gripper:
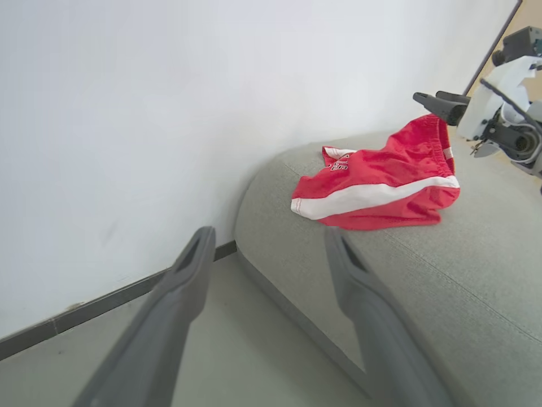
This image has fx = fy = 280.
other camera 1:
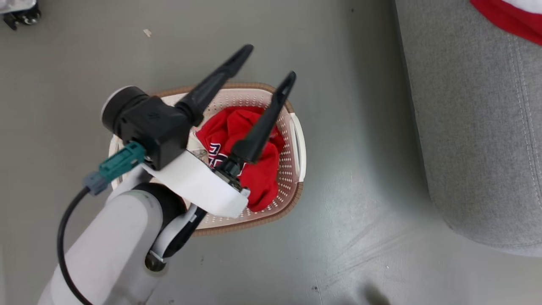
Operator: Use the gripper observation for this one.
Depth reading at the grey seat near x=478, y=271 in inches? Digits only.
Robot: 14.4
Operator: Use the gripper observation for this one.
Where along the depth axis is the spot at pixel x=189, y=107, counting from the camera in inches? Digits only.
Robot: 16.4
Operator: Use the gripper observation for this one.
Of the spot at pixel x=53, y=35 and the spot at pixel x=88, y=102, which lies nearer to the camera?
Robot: spot at pixel x=53, y=35
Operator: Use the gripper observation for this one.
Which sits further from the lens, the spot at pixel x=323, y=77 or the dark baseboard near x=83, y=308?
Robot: spot at pixel x=323, y=77
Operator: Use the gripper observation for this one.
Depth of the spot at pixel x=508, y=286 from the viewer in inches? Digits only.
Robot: 13.8
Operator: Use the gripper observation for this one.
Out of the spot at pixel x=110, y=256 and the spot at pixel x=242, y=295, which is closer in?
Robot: spot at pixel x=110, y=256
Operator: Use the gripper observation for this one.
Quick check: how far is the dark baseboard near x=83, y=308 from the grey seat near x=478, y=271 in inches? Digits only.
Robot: 25.6
